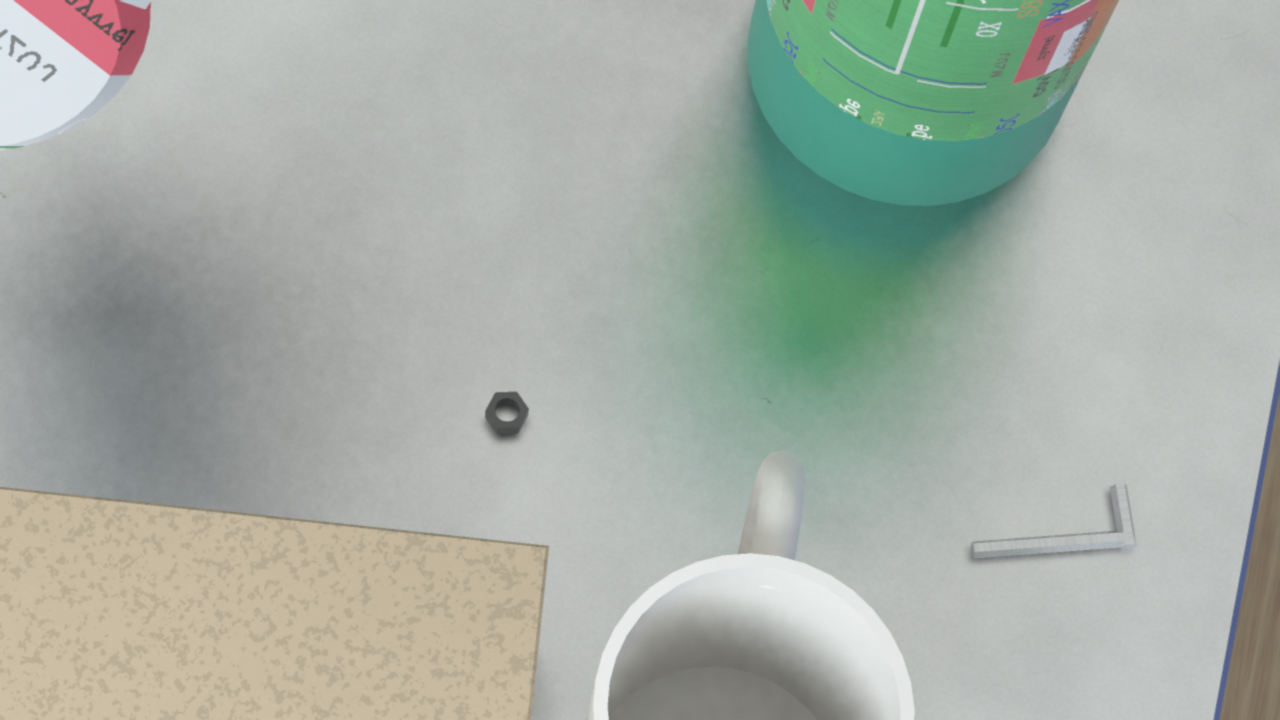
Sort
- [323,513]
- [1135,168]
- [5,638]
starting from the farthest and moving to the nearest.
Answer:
[1135,168]
[323,513]
[5,638]

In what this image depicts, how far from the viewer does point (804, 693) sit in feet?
2.207

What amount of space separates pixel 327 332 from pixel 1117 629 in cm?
21.4

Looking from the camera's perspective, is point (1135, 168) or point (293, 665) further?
point (1135, 168)

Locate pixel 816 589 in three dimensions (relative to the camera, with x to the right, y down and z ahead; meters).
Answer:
(0.039, 0.050, 0.606)

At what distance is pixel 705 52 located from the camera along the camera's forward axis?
2.451 ft

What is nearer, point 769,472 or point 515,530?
point 769,472

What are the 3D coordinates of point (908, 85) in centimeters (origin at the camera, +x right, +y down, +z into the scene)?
(6.5, -6.7, 67.3)

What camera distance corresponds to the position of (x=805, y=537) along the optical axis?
0.700 m

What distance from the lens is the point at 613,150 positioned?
0.735 metres

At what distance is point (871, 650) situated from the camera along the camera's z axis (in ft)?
1.996

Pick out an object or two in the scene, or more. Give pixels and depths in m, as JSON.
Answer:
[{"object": "nut", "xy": [511, 401], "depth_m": 0.703}]

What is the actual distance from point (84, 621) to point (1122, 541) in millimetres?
264

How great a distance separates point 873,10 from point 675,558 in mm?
146

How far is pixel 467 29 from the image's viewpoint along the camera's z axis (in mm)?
744

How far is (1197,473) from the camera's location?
71.4cm

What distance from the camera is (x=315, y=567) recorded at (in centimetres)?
60.5

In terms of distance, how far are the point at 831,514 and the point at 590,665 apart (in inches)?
2.88
